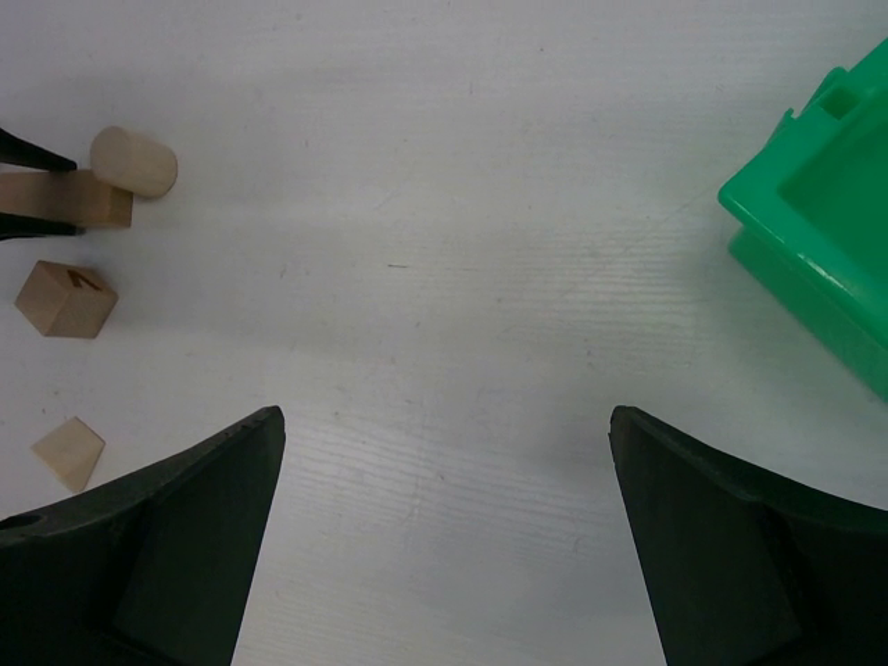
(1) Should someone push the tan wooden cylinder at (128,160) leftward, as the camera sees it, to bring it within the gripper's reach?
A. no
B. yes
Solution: A.
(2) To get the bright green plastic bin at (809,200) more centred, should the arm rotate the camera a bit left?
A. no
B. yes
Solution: A.
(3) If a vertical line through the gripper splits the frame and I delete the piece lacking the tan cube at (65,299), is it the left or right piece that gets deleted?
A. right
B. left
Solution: A.
